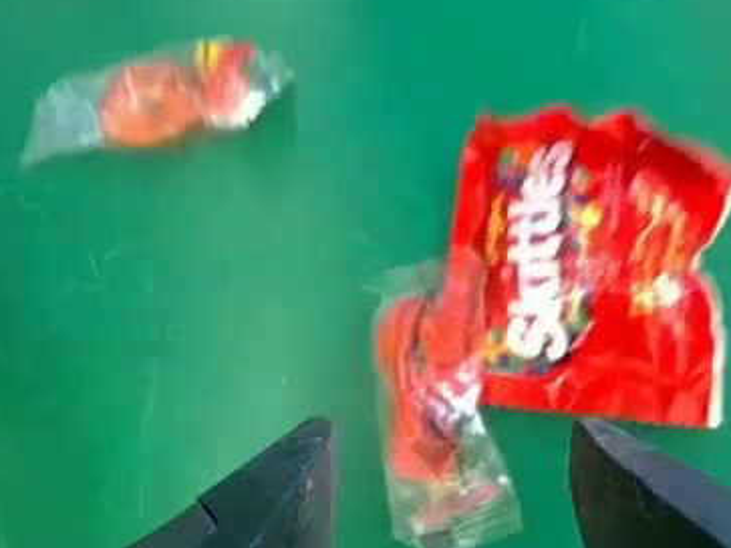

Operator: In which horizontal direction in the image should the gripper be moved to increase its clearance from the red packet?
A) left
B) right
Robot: A
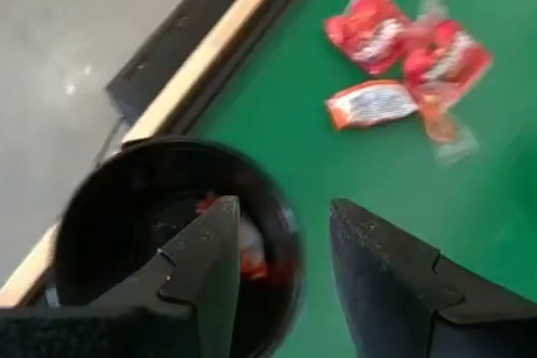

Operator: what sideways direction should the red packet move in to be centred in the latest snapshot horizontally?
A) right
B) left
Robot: B
